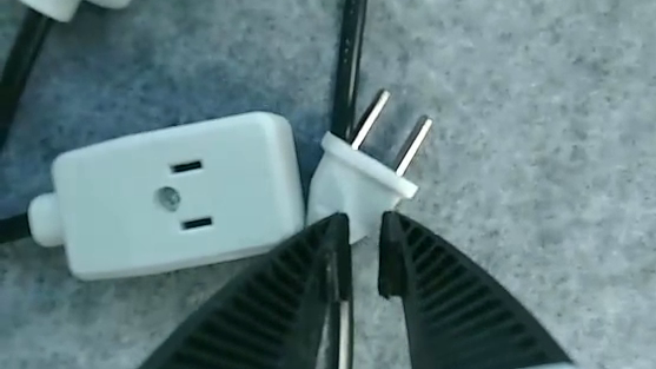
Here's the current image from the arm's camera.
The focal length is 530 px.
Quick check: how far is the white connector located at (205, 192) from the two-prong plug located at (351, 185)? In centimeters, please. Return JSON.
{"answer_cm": 3.8}
